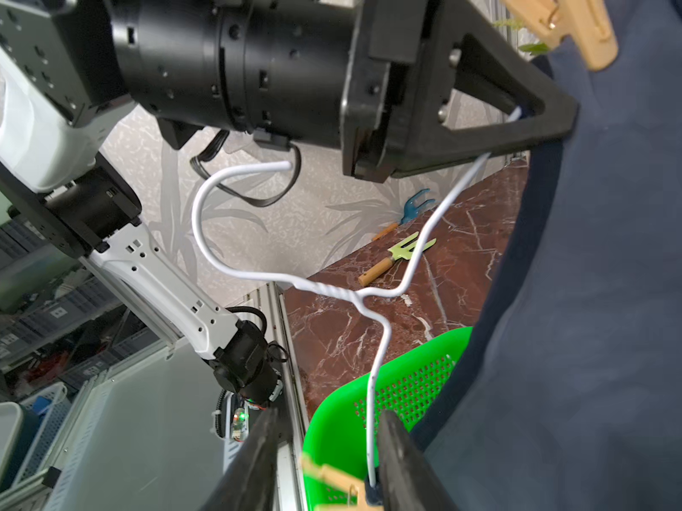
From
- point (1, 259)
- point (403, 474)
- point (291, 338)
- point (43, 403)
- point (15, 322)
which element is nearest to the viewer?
point (403, 474)

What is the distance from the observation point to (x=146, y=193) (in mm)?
601

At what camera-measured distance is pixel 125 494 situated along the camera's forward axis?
458 millimetres

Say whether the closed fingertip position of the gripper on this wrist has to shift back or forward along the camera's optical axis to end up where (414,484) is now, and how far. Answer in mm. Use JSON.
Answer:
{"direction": "back", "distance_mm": 31}

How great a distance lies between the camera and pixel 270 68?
0.119 metres

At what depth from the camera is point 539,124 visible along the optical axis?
5.21 inches

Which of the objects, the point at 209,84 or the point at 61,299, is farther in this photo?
the point at 61,299

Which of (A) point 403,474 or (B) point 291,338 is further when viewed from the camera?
(B) point 291,338

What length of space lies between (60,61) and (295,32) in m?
0.111

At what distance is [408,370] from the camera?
0.343 metres

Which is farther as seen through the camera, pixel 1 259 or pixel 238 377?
pixel 1 259

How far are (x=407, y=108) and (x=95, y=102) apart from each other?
0.150 meters

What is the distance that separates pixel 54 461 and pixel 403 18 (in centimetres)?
92.4

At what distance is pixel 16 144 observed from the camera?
0.722 ft

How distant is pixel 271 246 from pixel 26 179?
1.650 feet

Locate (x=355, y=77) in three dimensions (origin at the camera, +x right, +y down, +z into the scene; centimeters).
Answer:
(0.5, -5.6, 9.7)

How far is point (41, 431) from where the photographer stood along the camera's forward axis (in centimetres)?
72.5

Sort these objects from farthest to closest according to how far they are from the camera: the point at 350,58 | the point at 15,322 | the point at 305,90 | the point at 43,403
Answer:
the point at 15,322, the point at 43,403, the point at 305,90, the point at 350,58

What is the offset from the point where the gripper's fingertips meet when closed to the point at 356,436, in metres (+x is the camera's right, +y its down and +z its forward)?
(0.023, 0.158, 0.262)

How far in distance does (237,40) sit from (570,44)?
0.148 meters

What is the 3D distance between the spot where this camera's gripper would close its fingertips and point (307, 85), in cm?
12.1

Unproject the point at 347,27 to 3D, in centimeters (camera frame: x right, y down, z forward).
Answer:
(0.2, -8.6, 11.7)

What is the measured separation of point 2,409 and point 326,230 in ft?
3.234

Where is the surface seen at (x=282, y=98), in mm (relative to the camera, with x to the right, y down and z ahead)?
(-26, -64, 124)

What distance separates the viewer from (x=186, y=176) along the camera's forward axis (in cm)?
60.9

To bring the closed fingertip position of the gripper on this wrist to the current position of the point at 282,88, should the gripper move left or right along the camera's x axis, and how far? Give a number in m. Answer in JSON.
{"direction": "left", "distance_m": 0.021}

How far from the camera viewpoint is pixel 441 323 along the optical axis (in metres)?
0.484
